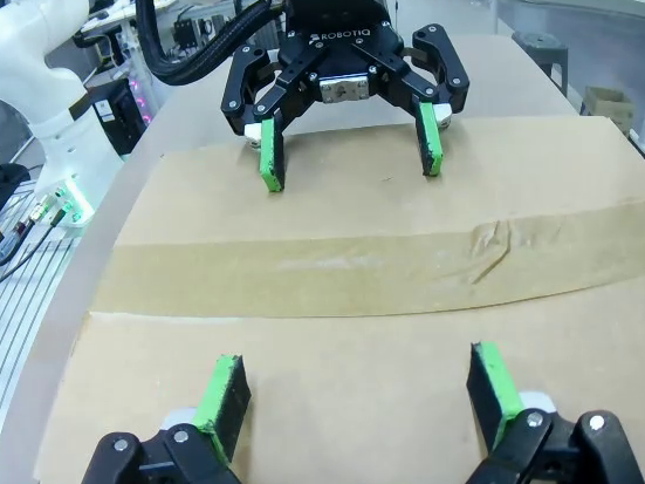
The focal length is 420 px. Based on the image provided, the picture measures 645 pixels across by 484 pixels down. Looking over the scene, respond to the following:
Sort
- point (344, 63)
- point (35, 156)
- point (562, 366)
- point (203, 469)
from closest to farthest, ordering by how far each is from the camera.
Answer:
1. point (203, 469)
2. point (562, 366)
3. point (344, 63)
4. point (35, 156)

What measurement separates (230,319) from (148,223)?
0.10 meters

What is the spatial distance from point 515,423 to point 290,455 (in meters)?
0.08

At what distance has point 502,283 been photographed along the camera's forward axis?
18.5cm

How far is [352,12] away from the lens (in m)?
0.25

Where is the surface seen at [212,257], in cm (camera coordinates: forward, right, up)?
(22.3, -5.9, -0.8)

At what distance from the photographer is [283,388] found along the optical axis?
0.17m

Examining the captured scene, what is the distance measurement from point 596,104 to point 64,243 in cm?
225.7

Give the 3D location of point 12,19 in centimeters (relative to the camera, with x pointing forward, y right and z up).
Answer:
(40.6, -42.3, 29.6)

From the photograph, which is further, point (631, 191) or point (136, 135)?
point (136, 135)

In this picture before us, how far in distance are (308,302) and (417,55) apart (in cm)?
18.9

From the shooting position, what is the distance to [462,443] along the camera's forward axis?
0.455 ft

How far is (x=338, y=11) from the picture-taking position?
9.68 inches

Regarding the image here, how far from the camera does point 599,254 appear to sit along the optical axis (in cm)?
18.6

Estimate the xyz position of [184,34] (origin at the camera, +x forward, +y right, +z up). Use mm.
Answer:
(1788, -666, 982)

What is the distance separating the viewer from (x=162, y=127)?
569 mm

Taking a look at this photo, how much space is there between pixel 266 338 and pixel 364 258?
0.06 meters

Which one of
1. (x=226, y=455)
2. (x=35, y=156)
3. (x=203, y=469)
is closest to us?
(x=203, y=469)

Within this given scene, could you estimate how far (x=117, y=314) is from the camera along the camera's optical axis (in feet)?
0.66

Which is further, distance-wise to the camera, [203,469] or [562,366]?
[562,366]

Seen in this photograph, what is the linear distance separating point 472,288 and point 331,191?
4.01 inches

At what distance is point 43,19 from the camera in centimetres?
44.9
